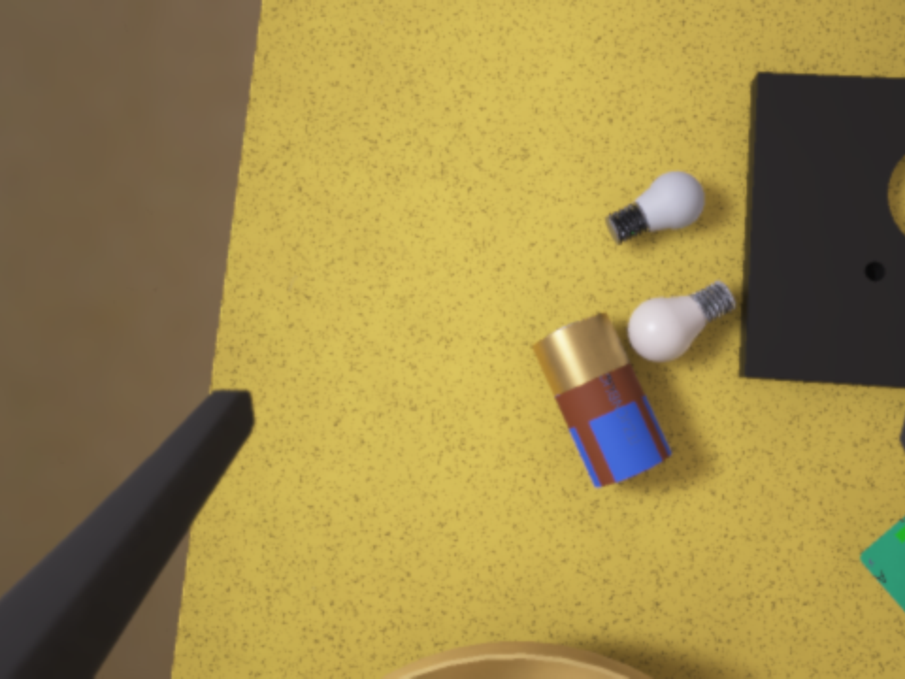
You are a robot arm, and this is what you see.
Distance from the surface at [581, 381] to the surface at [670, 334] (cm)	4.0
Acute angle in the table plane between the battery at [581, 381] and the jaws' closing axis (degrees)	65
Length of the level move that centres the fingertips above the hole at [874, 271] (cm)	13.6
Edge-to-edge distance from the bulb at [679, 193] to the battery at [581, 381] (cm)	2.9
